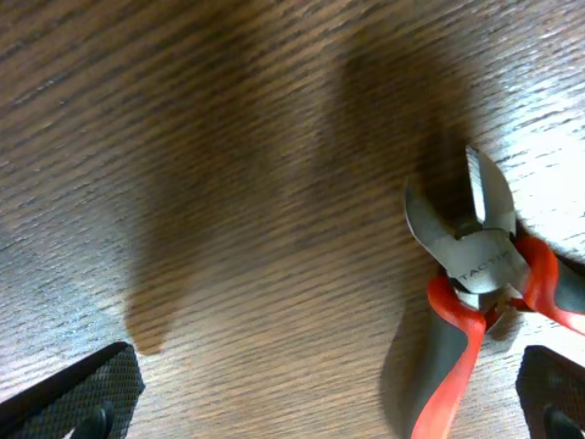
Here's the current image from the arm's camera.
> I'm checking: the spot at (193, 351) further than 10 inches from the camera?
No
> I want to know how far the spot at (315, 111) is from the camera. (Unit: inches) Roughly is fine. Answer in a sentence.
In this image, the depth of the spot at (315, 111) is roughly 3 inches.
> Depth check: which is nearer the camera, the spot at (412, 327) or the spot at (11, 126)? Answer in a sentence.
Of the spot at (412, 327) and the spot at (11, 126), nearest the camera position is the spot at (11, 126).
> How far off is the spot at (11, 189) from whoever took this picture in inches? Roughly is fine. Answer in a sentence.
Looking through the camera, the spot at (11, 189) is about 3 inches away.
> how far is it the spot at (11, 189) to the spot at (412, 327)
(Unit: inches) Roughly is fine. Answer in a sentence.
Between the spot at (11, 189) and the spot at (412, 327), the distance is 4 inches.
